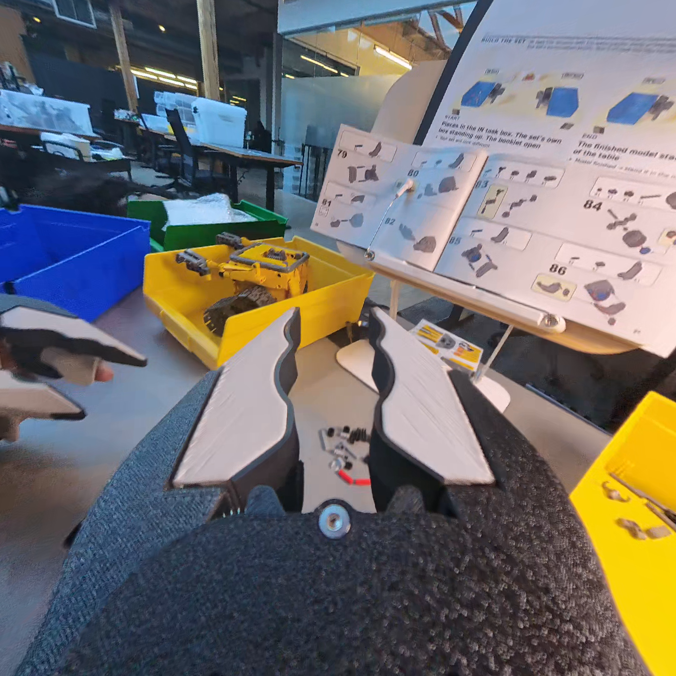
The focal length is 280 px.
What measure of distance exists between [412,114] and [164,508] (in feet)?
1.38

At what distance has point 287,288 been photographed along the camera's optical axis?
39.2cm

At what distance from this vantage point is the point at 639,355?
77.16 inches

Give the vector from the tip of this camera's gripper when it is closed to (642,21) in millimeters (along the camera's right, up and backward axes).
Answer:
(261, 257, -90)

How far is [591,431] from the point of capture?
37.9 centimetres

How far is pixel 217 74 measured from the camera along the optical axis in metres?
4.33

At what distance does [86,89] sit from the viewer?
4834mm

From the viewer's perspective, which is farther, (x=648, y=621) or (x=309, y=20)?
(x=309, y=20)

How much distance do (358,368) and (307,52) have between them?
667.2 centimetres

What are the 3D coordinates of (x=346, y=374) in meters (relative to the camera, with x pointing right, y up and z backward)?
(0.012, -0.052, -0.407)

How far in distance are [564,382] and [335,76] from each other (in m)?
5.36

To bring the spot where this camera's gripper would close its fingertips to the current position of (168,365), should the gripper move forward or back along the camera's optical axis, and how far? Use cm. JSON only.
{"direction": "forward", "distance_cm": 21.7}

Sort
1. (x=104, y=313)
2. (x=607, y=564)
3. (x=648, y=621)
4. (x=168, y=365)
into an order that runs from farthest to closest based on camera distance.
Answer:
1. (x=104, y=313)
2. (x=168, y=365)
3. (x=607, y=564)
4. (x=648, y=621)

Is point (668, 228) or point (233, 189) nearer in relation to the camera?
point (668, 228)

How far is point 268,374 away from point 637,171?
346 millimetres

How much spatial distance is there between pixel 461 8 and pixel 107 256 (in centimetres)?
524.4

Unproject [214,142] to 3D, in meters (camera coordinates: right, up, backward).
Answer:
(-1.538, 2.437, -3.534)

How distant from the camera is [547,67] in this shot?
10.62 inches

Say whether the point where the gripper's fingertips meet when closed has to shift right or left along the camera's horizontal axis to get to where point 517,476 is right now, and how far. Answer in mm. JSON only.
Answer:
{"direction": "right", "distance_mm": 40}

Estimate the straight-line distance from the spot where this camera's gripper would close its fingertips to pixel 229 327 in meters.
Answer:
0.19

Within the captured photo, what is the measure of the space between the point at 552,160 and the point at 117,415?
495mm

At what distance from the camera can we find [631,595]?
0.739 ft

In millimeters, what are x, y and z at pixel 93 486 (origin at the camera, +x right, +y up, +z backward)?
(-207, -125, -240)

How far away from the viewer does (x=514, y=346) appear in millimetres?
1941

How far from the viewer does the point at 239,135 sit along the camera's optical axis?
360.8cm

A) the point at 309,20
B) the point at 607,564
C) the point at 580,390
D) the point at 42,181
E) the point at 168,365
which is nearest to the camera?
the point at 607,564

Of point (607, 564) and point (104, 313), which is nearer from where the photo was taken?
point (607, 564)
